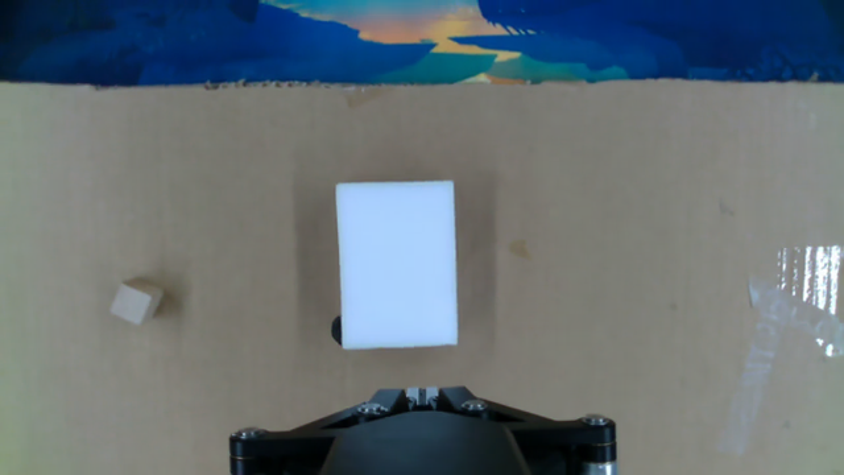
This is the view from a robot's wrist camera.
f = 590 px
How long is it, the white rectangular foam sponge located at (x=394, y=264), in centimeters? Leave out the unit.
9.8
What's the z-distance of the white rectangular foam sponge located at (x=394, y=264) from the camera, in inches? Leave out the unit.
13.7
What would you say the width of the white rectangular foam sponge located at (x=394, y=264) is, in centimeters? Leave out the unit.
6.7
